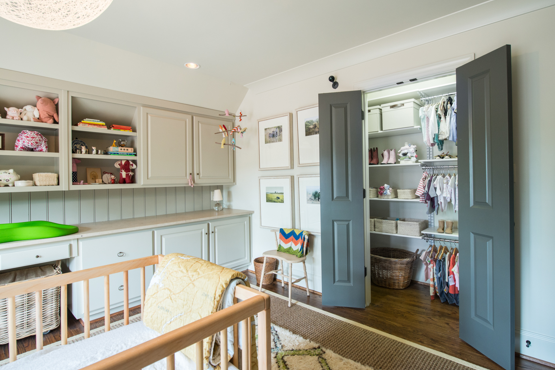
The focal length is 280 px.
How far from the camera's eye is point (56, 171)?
2.56 metres

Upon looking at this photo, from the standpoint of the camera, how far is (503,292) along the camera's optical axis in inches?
69.3

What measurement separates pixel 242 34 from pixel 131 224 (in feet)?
6.63

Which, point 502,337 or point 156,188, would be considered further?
point 156,188

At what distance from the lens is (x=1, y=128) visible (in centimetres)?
243

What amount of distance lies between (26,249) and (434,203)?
360 cm

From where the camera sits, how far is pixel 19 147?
233 cm

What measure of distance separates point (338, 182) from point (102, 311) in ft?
7.78

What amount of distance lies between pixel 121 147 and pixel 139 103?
19.4 inches

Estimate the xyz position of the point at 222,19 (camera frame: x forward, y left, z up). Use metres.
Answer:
(2.07, 0.40, 1.22)

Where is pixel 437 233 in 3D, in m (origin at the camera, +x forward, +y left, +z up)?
(2.81, -1.61, -0.48)

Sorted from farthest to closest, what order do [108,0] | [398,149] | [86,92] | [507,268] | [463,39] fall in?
[398,149] → [86,92] → [463,39] → [507,268] → [108,0]

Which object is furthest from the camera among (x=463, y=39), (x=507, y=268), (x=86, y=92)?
(x=86, y=92)

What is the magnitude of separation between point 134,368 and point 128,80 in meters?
2.72

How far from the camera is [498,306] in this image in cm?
179

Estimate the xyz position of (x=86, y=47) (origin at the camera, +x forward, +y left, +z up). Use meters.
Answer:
(2.36, 1.59, 1.15)

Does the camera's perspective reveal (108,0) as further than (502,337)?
No

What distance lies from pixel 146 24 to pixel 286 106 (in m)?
1.60

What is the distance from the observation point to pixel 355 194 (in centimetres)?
257

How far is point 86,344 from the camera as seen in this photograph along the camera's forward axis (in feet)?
4.23

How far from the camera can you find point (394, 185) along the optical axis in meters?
3.50

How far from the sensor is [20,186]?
230 centimetres
